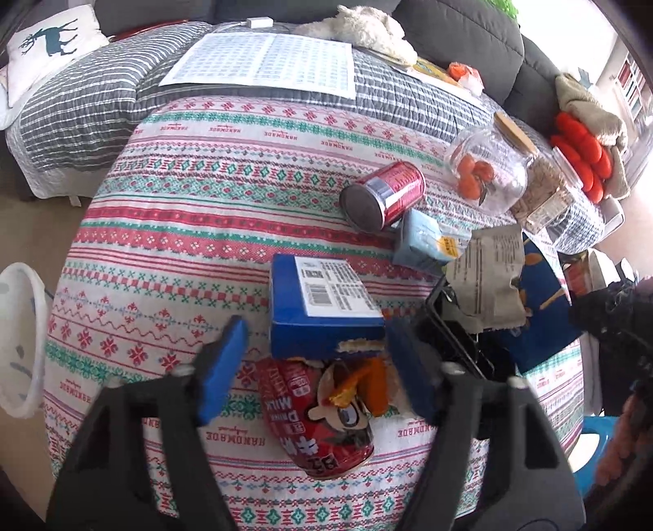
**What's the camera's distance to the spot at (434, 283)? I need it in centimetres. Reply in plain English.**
It's roughly 22.9 cm from the lens.

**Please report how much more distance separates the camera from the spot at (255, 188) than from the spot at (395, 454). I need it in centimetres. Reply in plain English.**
Just about 9.2 cm.

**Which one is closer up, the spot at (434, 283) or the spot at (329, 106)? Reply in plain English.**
I'd say the spot at (434, 283).

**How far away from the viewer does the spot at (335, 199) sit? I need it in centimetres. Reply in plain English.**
I'd estimate 25.0 cm.

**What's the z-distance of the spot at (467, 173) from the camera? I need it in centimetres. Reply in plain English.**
Looks like 28.4 cm.

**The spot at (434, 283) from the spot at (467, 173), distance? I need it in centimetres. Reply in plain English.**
The distance is about 17.5 cm.

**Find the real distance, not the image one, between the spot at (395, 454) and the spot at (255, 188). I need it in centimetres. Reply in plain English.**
Just about 26.8 cm.

